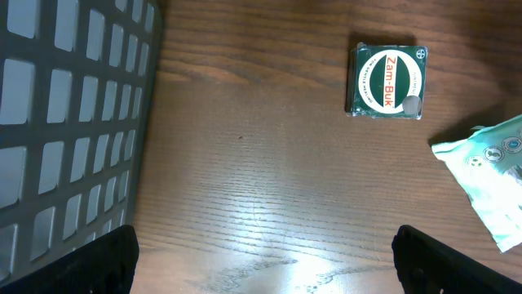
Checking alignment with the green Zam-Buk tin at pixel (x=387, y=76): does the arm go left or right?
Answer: The green Zam-Buk tin lies to the gripper's right.
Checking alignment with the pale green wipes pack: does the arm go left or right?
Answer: The pale green wipes pack lies to the gripper's right.
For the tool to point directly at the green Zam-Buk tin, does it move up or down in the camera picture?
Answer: To be aimed dead at the green Zam-Buk tin, I should move in my camera view up.
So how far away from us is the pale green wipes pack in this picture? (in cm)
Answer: The distance between the camera and the pale green wipes pack comes out to 22.5 cm.
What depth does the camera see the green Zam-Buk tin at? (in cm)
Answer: The camera is separated from the green Zam-Buk tin by 23.3 cm.
